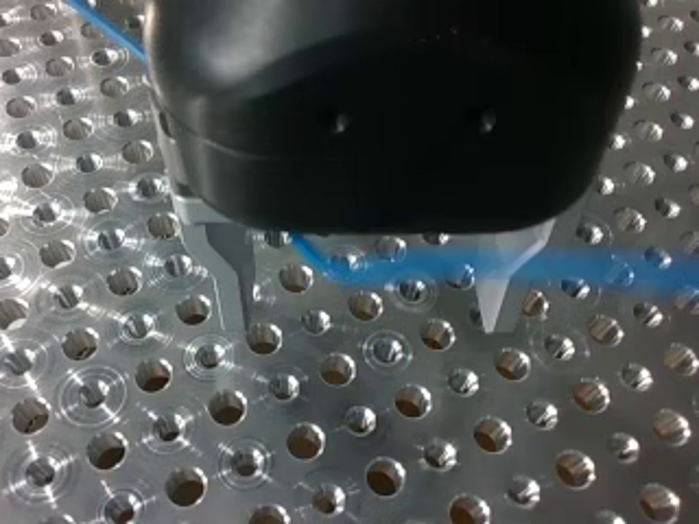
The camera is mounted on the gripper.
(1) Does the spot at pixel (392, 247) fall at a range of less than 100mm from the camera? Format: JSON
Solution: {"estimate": false}
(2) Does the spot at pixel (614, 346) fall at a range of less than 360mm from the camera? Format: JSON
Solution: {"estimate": true}
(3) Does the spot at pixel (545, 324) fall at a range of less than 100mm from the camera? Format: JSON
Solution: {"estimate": false}
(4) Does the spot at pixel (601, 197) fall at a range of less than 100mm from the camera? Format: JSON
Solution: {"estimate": false}
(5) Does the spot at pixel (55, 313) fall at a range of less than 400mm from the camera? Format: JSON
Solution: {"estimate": true}
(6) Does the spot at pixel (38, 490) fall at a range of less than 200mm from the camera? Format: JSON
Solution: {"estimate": true}
